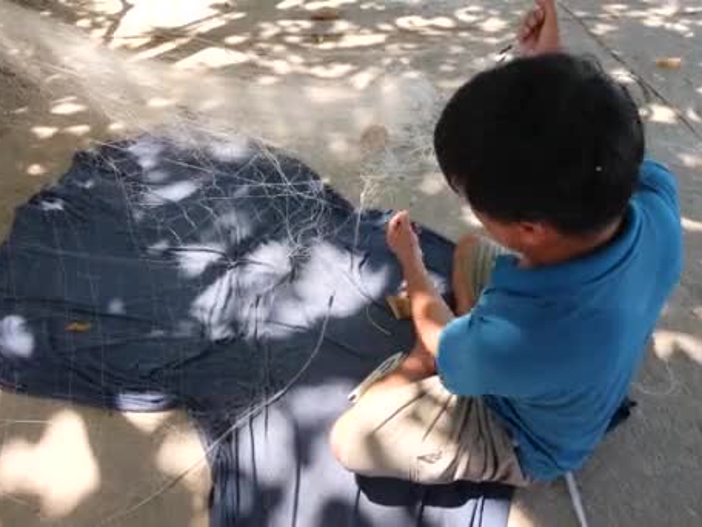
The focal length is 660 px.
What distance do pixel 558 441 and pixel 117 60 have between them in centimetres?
269

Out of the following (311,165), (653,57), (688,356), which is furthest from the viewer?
(653,57)

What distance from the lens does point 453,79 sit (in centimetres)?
354

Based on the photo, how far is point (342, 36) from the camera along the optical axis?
163 inches

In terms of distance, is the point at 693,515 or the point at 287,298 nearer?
the point at 693,515

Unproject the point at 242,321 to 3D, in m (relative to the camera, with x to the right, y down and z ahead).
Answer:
(-0.36, 0.19, 2.20)

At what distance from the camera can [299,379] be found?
1.99 meters

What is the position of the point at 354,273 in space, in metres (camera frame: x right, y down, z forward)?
(0.01, 0.04, 2.36)

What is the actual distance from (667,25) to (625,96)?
375 centimetres

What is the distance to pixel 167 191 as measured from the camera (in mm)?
2712

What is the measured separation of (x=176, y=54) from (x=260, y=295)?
215cm

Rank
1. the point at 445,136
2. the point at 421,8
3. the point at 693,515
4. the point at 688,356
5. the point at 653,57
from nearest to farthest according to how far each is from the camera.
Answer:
the point at 445,136 → the point at 693,515 → the point at 688,356 → the point at 653,57 → the point at 421,8

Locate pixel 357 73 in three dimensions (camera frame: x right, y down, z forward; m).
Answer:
(0.04, -1.05, 3.63)

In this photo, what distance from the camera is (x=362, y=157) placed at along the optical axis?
290cm

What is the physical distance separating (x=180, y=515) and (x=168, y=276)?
92 cm

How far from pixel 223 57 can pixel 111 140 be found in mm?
1098

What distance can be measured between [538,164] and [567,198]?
7cm

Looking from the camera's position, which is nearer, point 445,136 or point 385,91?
point 445,136

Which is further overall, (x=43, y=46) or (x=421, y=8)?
(x=421, y=8)

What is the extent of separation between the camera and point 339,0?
4615 mm

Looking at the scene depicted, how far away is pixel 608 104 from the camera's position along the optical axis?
0.94 m

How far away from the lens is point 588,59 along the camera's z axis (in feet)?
3.31

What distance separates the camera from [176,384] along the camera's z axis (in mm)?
1993
